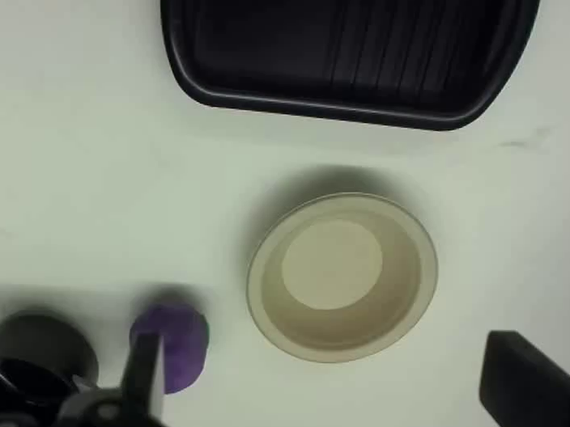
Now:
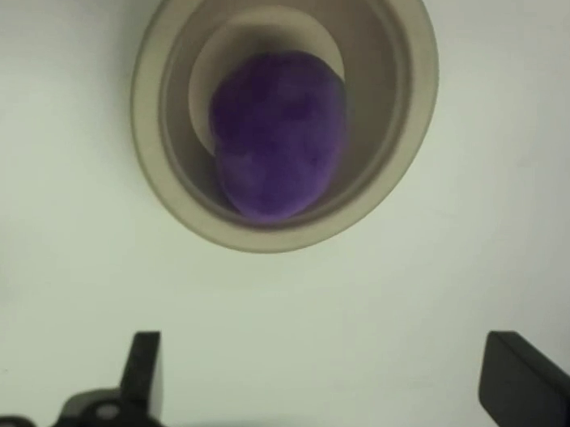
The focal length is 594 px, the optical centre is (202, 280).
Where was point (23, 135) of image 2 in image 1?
[183, 281]
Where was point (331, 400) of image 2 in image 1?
out of view
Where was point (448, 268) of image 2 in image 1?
[456, 376]
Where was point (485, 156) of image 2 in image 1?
[483, 308]
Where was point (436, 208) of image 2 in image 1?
[447, 337]
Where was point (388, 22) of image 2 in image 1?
[407, 239]
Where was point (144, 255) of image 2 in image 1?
[247, 351]
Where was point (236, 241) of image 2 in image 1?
[303, 354]
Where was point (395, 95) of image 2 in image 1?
[411, 278]
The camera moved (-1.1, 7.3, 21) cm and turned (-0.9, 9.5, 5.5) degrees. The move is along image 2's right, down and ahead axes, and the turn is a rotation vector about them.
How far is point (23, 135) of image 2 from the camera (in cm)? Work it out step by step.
Same point in image 1: (183, 281)
Lens distortion: small
Corrected for the turn = (183, 281) rotated by (0.9, -9.5, -5.5) degrees = (83, 278)
Parallax in y = 278 - 135 = 143 px
Pixels from centre = 278 - 280 = -2 px
Depth = (focal length * move down - pixels from centre * move ahead) / parallax = (594 * 7.3 - (-2) * 21) / 143 = (4336.2 - (-42)) / 143 = 4378.2 / 143 = 30.6 cm
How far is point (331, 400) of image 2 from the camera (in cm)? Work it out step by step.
Same point in image 1: out of view, so can't triangulate
Depth by eye ≈ 44.2 cm
